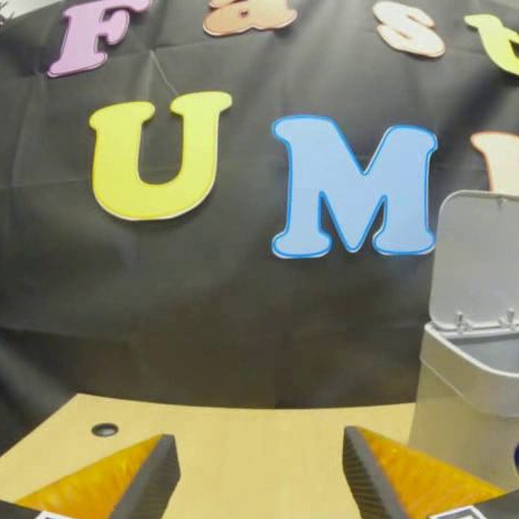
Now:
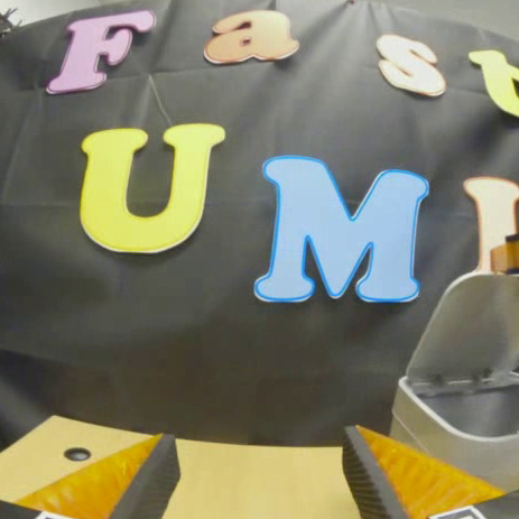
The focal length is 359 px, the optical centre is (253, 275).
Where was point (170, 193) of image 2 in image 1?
[182, 159]
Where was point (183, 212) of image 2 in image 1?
[196, 176]
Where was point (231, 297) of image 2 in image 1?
[250, 257]
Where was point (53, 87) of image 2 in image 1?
[54, 71]
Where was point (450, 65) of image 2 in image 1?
[447, 28]
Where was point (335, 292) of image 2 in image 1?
[353, 245]
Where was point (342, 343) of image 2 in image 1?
[364, 296]
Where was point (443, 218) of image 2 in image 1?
[453, 171]
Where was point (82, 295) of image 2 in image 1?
[100, 266]
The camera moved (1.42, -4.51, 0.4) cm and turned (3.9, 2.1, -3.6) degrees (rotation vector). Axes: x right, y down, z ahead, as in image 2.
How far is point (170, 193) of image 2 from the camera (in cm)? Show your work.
Same point in image 1: (182, 159)
Lens distortion: too large to triangulate
Depth by eye ≈ 78.8 cm
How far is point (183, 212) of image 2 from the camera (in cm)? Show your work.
Same point in image 1: (196, 176)
Lens distortion: too large to triangulate
Depth by eye ≈ 78.1 cm
